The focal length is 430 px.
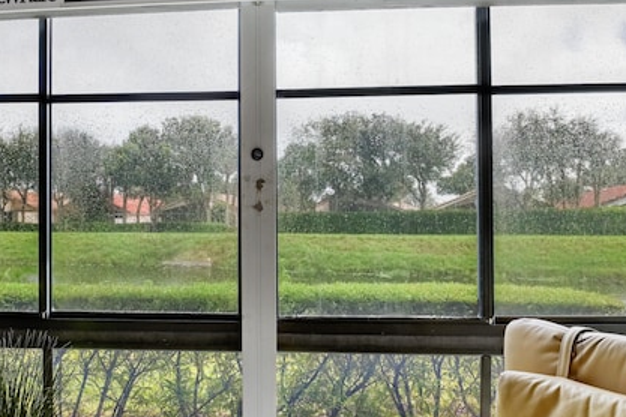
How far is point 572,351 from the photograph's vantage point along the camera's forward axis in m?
1.37

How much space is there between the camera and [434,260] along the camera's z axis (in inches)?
70.9

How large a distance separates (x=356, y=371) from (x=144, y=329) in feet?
2.89

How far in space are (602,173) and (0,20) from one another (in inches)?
99.7

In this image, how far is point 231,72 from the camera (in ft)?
5.77

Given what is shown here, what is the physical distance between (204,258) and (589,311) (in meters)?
1.54

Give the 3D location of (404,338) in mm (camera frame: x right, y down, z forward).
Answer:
(352, 518, 1766)

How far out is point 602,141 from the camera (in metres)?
1.86

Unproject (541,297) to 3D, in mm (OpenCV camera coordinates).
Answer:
(886, 355, 1825)

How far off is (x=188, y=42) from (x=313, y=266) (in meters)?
1.06

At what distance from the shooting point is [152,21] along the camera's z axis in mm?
1753

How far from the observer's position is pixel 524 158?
1.83 m

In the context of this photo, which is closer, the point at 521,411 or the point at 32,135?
the point at 521,411

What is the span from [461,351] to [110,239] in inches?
58.8

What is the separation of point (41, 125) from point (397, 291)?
1.63 m

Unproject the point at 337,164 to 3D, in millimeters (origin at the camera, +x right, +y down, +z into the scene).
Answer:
(86, -179, 1781)

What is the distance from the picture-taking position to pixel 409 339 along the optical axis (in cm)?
176

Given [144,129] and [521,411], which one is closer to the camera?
[521,411]

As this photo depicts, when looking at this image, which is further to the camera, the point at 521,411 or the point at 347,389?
the point at 347,389

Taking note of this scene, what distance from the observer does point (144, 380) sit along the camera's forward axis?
1721 millimetres

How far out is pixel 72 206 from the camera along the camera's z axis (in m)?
1.70
